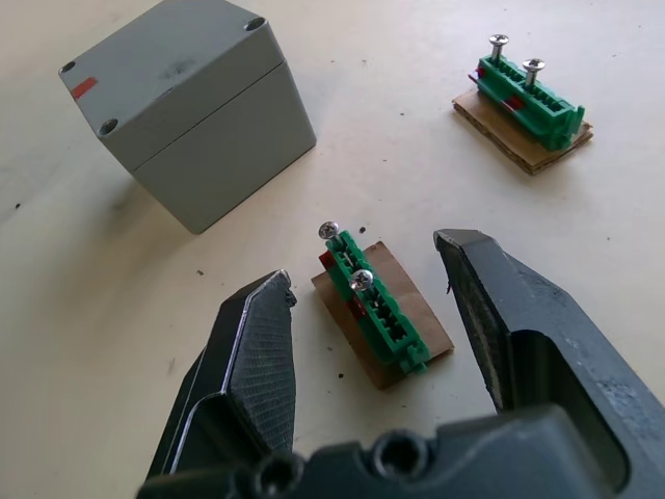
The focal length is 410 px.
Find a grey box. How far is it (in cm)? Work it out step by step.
Pixel: (188, 93)
Edges: (118, 158), (281, 51)
Size in the image = sqrt((281 - 118)**2 + (158 - 51)**2) = 195 px
True size ~ 6.6 cm
Depth = focal length * true size / size in the image = 410 * 6.6 / 195 = 13.9 cm
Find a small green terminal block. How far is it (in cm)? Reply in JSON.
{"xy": [393, 338], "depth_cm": 10.5}
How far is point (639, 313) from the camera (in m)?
0.11
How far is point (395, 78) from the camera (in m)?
0.19
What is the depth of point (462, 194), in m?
0.15
